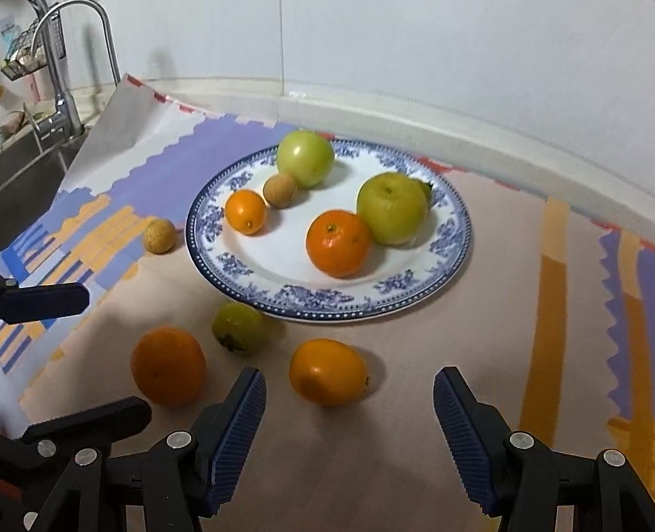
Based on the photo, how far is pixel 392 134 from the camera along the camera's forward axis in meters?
0.32

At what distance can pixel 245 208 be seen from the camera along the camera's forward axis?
23.6 cm

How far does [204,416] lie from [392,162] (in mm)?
282

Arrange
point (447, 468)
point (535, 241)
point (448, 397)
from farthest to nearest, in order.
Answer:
point (535, 241) > point (447, 468) > point (448, 397)

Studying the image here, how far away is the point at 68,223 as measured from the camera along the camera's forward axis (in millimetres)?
283

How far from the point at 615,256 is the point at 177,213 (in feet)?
1.33

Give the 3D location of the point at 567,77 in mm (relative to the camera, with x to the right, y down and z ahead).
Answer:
(202, -166, 206)

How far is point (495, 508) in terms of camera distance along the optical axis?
0.181ft

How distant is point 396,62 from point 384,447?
0.32 m

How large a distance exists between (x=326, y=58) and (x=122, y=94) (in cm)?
28.3

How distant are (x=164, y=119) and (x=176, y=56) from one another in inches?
4.01

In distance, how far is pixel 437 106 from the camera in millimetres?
295

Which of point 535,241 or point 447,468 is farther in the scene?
point 535,241

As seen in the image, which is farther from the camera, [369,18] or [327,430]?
[369,18]

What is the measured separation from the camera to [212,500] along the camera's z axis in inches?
2.40

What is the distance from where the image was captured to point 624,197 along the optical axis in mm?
230

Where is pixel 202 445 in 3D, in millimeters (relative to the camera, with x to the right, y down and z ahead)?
(-33, 45, 74)

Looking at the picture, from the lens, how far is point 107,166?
0.37m

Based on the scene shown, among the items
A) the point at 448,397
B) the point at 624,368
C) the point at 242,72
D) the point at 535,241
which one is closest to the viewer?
the point at 448,397

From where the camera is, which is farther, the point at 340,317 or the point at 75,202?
the point at 75,202

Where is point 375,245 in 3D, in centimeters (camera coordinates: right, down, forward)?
(3.4, -1.5, 23.9)

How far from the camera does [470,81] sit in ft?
0.86

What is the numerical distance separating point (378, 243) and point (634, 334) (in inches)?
8.59
